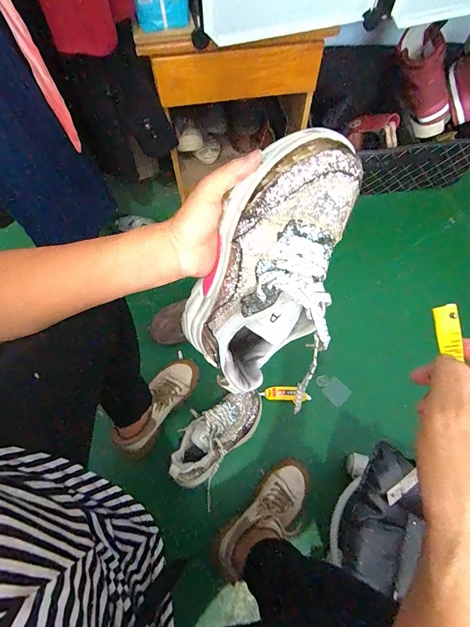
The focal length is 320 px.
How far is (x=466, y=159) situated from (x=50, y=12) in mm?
1186

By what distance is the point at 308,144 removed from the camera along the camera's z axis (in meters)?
0.280

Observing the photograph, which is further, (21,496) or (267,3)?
(267,3)

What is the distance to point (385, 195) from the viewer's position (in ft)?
3.850

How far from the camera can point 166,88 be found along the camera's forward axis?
737 millimetres

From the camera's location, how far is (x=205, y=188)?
29.4cm

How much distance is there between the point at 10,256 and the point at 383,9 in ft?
2.821

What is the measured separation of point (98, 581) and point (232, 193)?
406 mm

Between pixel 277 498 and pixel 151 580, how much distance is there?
0.310 m

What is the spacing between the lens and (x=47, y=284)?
0.309m

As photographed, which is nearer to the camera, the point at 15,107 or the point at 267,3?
the point at 15,107

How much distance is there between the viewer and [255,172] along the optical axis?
0.290 m

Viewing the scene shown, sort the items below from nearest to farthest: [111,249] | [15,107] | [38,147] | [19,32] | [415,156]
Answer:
[111,249]
[19,32]
[15,107]
[38,147]
[415,156]

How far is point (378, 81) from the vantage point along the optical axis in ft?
3.196

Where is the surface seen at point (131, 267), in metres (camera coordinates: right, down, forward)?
(-0.103, -0.045, 0.316)

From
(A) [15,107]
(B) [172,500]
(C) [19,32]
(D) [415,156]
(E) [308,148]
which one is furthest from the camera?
(D) [415,156]

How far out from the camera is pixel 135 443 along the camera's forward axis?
678mm

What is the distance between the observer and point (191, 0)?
1.952 feet

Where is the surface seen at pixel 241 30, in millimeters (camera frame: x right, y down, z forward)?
(12, -541, 608)

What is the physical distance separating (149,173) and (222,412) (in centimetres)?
64.2

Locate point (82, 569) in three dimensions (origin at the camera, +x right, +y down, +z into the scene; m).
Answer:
(-0.140, 0.236, 0.293)

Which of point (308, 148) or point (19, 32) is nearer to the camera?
point (308, 148)

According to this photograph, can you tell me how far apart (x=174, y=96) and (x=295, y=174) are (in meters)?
0.660
